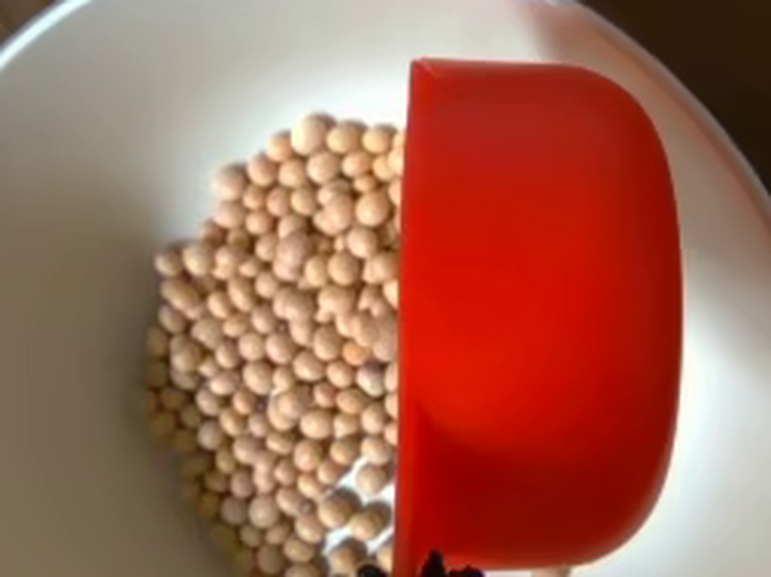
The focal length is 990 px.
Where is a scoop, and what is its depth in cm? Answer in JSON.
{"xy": [541, 208], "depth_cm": 9.9}
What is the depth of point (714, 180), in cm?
13.7
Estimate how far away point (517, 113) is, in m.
0.105
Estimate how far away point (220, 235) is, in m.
0.219
